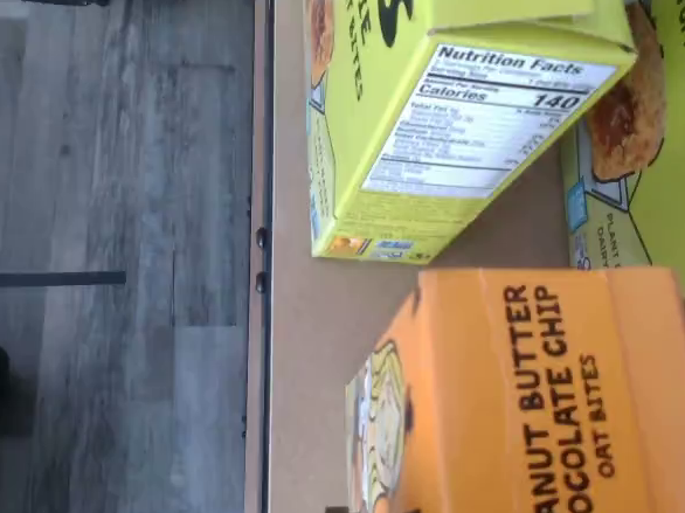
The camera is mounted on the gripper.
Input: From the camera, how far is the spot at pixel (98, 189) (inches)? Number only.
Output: 41
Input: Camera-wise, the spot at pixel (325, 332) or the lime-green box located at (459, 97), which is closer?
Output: lime-green box located at (459, 97)
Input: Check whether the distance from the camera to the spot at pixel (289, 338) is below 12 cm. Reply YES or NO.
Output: NO
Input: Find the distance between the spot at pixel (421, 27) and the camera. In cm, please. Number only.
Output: 15
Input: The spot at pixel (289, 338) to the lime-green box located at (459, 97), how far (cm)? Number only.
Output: 14
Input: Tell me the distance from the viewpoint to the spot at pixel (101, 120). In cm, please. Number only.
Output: 107
